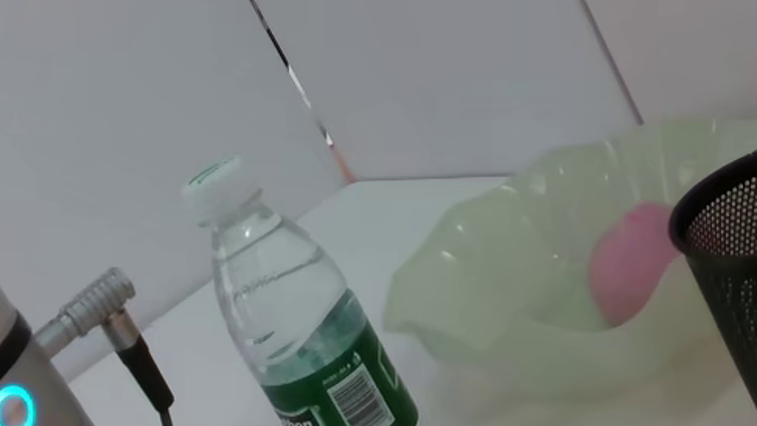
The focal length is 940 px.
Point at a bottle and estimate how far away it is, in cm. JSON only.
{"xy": [299, 359], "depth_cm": 41.6}
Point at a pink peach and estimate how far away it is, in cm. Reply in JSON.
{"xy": [630, 260], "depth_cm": 44.8}
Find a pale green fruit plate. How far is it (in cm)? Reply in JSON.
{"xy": [509, 289], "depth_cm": 54.0}
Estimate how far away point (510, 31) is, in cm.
67.0
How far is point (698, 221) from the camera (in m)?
0.339
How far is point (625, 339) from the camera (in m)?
0.395
